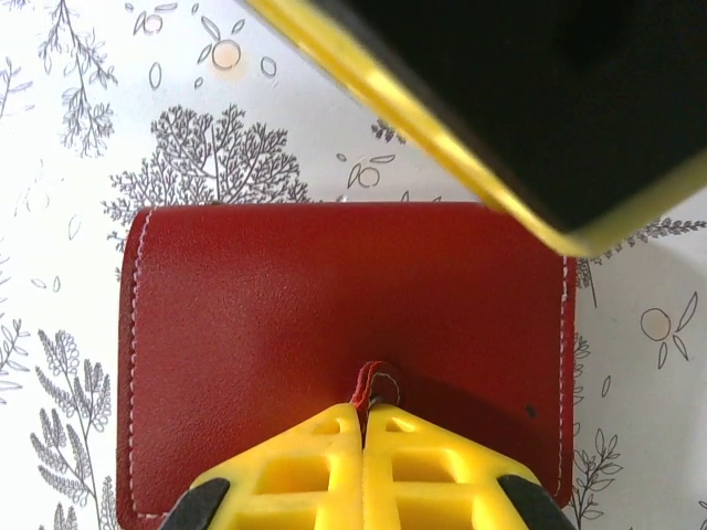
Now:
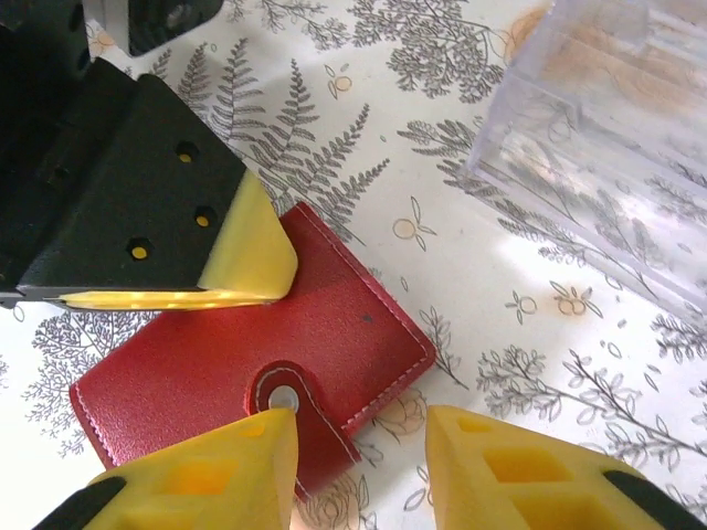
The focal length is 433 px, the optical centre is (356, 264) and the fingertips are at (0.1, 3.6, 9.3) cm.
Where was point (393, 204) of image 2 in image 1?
[669, 286]
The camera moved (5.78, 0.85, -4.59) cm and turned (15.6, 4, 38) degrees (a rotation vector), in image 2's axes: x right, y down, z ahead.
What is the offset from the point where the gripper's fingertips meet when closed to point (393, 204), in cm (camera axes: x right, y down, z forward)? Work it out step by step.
Same point in image 1: (669, 286)
Lens distortion: small
Corrected for the turn = (669, 286) rotated by (-15.6, -4, -38) degrees = (611, 214)
Shift in x = 611 - 393 = 218 px
Pixels from centre = 611 - 356 = 255 px
Depth = (focal length * move right - pixels from centre * move ahead) / shift = (433 * 5.78 - 255 * (-4.59)) / 218 = (2502.74 - (-1170.45)) / 218 = 3673.19 / 218 = 16.8 cm
Right of the camera = (x - centre x) * depth / focal length = (393 - 356) * 16.8 / 433 = 1.4 cm
Down from the camera = (y - centre y) * depth / focal length = (204 - 264) * 16.8 / 433 = -2.3 cm
Offset = (right, down, depth) - fingertips = (1.4, -2.3, 16.8) - (0.1, 3.6, 9.3) = (1.3, -5.9, 7.5) cm
Between the fingers? no
